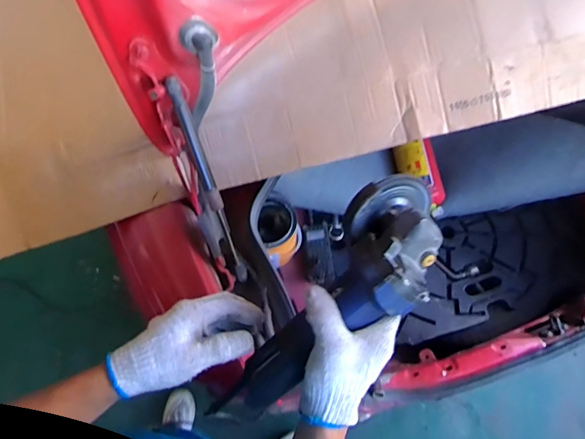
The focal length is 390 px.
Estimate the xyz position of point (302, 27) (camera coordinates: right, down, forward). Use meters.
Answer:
(0.014, -0.285, 0.586)

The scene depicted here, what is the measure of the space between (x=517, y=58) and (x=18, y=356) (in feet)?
6.32

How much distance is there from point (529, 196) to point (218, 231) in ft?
3.23

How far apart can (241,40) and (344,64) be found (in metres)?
0.16

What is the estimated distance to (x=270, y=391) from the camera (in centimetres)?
41.9

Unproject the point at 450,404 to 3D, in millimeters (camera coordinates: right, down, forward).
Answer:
(533, 623, 1329)

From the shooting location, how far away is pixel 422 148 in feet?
3.63

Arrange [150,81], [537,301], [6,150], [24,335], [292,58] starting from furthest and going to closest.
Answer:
[24,335], [537,301], [6,150], [292,58], [150,81]

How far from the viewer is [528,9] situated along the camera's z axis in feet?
2.02

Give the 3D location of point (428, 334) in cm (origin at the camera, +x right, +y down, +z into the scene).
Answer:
(34.6, 29.2, 100.0)

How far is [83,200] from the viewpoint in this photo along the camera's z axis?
630 millimetres

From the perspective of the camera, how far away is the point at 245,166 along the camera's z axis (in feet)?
2.01

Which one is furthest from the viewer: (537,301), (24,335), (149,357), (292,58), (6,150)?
(24,335)

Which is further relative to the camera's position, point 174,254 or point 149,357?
point 174,254

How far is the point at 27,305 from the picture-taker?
5.265 ft

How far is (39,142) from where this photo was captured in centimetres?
64.1

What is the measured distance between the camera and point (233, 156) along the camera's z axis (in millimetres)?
611

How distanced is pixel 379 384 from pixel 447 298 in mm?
390

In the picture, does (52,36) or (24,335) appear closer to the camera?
(52,36)

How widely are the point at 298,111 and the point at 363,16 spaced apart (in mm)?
171

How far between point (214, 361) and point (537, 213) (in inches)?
44.40

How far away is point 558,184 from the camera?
112.3 cm

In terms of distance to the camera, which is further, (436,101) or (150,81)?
(436,101)
